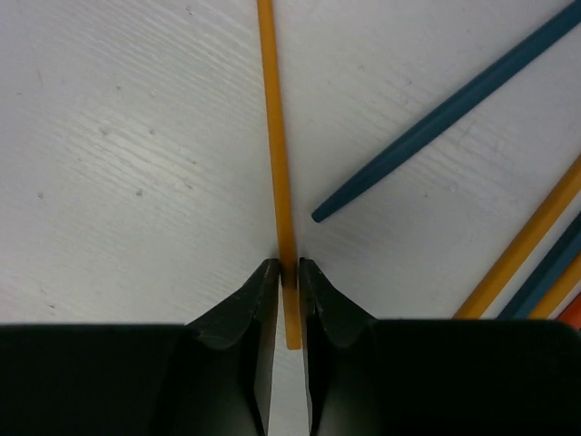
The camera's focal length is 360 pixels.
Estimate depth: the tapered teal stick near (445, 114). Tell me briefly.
Around 12.3 centimetres.
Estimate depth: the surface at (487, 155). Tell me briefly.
Somewhere near 13.0 centimetres.
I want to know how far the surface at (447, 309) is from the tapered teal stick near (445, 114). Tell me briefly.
Around 8.5 centimetres.
